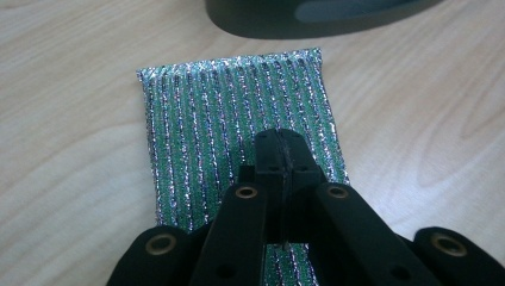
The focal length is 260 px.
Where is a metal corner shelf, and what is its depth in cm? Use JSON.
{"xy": [262, 18], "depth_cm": 13.6}
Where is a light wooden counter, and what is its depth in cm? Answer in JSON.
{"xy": [64, 119], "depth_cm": 12.9}
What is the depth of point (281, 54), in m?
0.145
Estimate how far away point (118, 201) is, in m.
0.118
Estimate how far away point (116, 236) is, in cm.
11.4
